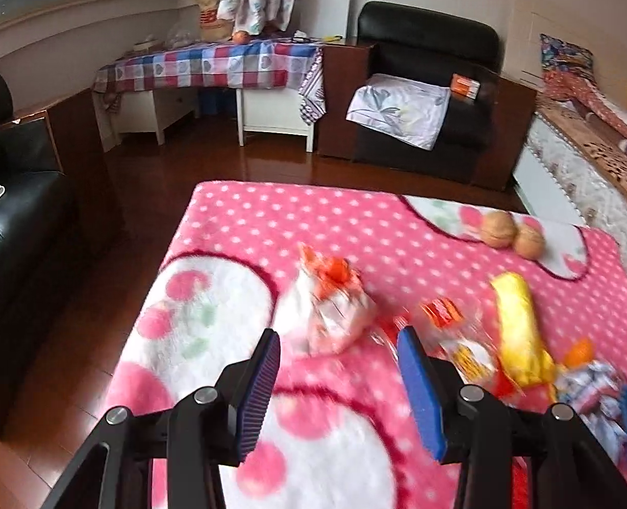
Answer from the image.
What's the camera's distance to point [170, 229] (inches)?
about 41.7 inches
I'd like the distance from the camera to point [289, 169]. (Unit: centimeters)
about 135.9 centimeters
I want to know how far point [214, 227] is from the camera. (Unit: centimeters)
about 26.9 centimeters
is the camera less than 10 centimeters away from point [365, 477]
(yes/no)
no
